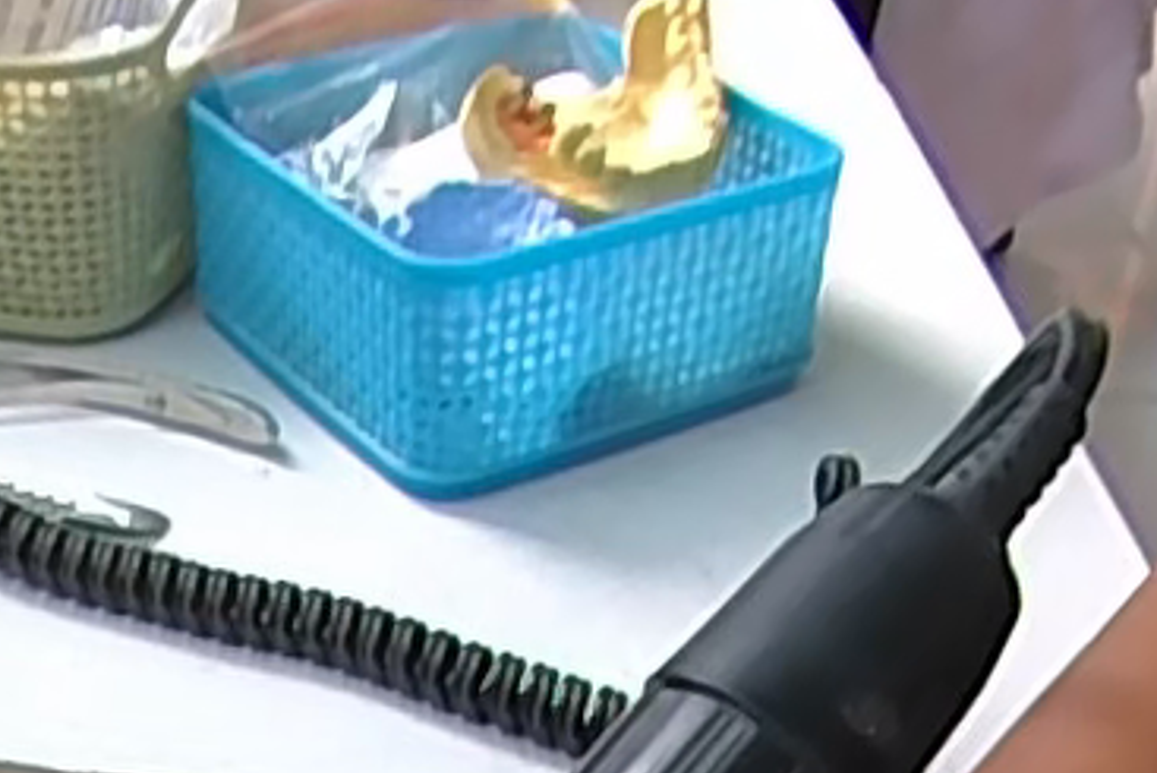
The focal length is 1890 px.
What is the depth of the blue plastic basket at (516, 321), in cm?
50.0
